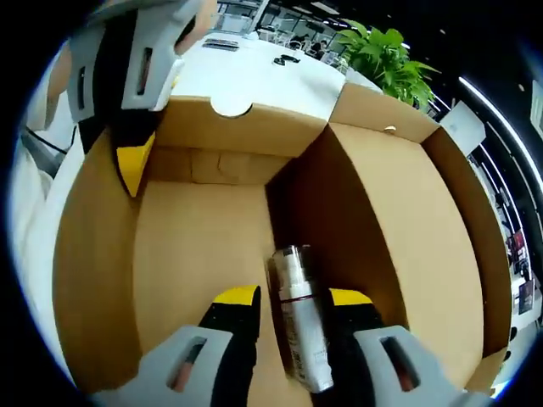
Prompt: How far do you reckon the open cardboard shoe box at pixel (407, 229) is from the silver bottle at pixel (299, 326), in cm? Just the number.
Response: 9.5

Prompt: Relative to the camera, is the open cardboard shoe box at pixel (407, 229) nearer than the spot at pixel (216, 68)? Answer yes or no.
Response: Yes.

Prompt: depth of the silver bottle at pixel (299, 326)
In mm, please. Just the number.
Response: 102

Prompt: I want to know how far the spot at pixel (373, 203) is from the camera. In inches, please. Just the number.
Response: 3.8

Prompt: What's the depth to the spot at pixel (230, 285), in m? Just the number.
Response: 0.124

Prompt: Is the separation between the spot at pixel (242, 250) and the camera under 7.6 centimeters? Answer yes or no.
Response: No.

